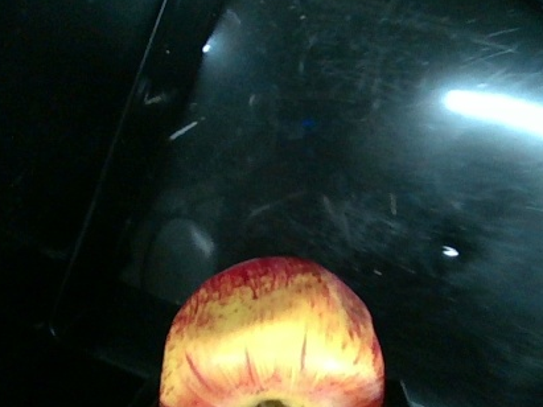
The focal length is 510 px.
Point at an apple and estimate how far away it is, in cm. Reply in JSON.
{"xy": [271, 391], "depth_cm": 12.9}
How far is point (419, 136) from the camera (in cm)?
21.2
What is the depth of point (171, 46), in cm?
20.6
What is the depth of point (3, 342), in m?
0.200
